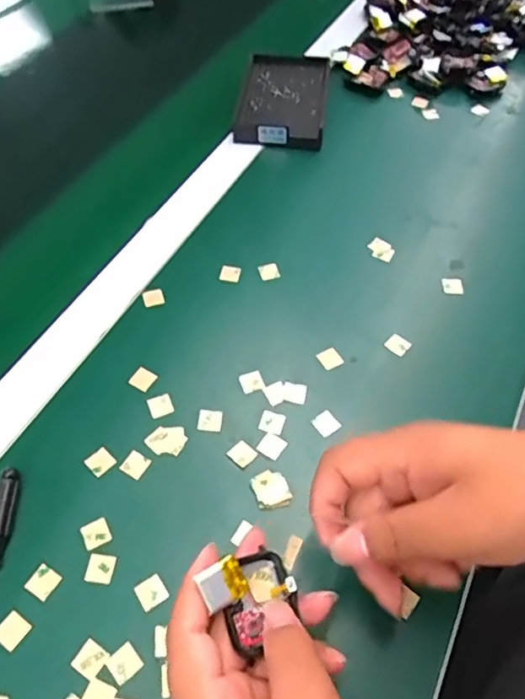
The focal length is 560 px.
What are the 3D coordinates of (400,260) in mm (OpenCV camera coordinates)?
(118, -77, 476)

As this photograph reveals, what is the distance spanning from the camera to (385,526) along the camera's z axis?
0.264 meters

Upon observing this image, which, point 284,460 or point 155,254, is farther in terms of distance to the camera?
point 155,254

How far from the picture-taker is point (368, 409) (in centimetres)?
39.9

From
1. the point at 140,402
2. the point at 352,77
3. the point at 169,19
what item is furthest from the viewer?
the point at 169,19

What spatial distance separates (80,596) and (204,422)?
0.130 metres

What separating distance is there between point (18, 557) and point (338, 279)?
30.7 centimetres

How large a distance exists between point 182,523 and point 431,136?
1.491 ft

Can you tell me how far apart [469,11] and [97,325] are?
22.83 inches

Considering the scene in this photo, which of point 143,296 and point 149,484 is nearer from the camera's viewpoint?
point 149,484

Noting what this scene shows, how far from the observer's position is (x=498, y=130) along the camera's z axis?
590mm

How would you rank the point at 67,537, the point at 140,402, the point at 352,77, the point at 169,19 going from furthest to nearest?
the point at 169,19
the point at 352,77
the point at 140,402
the point at 67,537

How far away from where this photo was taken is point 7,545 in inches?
13.25

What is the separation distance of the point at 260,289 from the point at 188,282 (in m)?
0.060

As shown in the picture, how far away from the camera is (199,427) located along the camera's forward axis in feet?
1.264

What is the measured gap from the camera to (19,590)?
1.063 ft

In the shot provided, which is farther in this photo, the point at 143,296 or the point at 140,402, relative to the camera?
the point at 143,296

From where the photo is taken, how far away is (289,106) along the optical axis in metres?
0.577

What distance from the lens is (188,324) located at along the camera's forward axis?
0.436m

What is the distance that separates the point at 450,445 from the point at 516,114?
0.497 m

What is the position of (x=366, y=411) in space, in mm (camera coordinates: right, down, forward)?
(74, 45, 399)

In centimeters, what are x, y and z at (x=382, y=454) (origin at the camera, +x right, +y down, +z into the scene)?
(5.9, 5.1, 27.2)

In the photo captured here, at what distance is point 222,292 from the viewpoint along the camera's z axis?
0.456m
